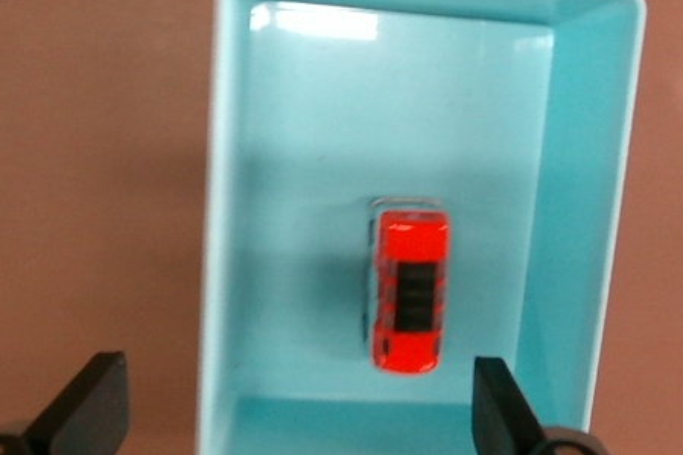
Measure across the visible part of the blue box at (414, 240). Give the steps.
Physical size ≈ 24.6 cm
Edge pixels: (207, 220), (610, 259)
Apparent size = sqrt((610 - 207)^2 + (259 - 220)^2) = 405 px
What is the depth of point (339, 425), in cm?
42.4
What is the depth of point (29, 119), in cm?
41.0
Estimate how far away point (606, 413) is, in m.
0.47
